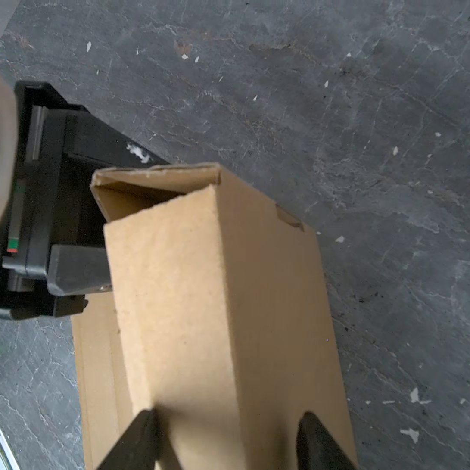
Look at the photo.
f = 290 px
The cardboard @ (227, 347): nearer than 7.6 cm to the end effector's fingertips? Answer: yes
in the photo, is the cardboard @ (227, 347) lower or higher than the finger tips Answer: higher
